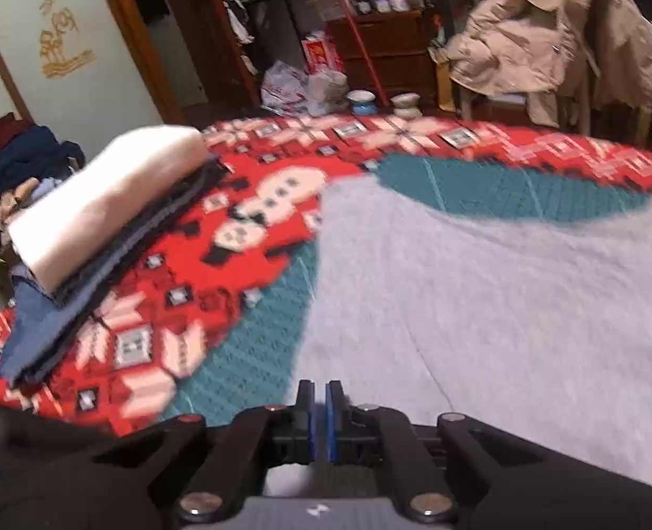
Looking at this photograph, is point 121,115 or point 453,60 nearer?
point 453,60

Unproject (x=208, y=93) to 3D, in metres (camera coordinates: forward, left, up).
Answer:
(2.680, 0.872, 1.312)

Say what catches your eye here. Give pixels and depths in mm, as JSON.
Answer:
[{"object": "beige jacket", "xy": [554, 31], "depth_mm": 645}]

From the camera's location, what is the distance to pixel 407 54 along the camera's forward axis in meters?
1.532

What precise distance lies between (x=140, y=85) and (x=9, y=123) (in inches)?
27.61

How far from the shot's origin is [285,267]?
27.3 centimetres

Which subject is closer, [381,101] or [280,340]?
[280,340]

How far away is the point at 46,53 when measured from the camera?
46.69 inches

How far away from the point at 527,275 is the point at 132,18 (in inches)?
77.56

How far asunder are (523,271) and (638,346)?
0.075 metres

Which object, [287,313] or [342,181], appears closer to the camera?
[287,313]

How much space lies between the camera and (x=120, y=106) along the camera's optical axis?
5.123 feet

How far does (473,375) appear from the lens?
6.02 inches

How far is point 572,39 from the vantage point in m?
0.613

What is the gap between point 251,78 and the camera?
6.586ft

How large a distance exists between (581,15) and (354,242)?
80.6 cm

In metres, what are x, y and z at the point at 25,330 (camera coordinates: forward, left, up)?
(0.274, 0.271, -0.054)

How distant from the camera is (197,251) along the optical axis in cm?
32.0
